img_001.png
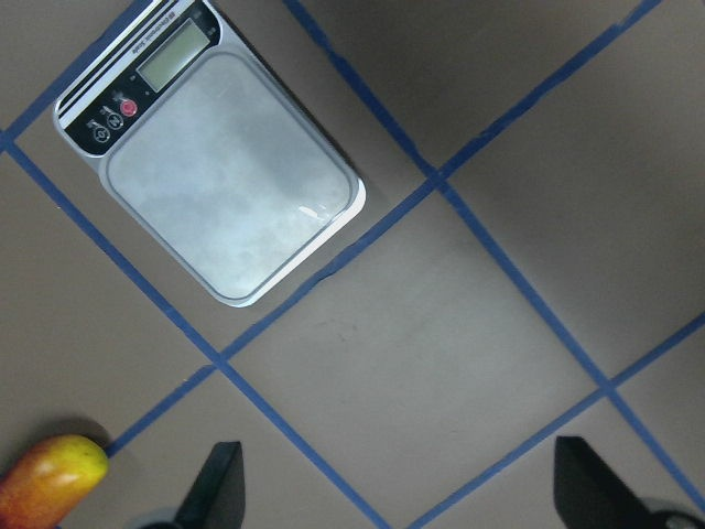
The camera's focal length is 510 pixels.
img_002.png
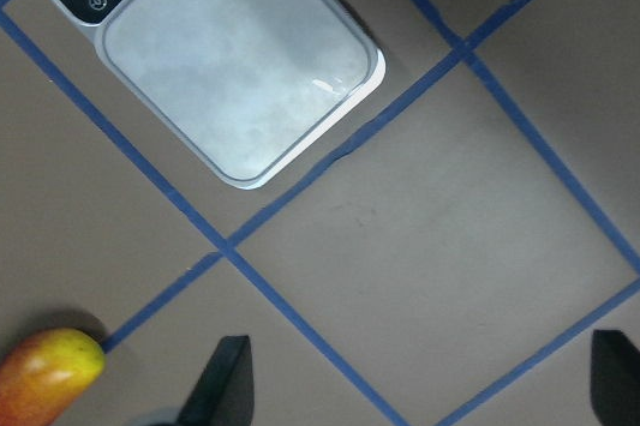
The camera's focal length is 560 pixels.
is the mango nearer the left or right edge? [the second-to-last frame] left
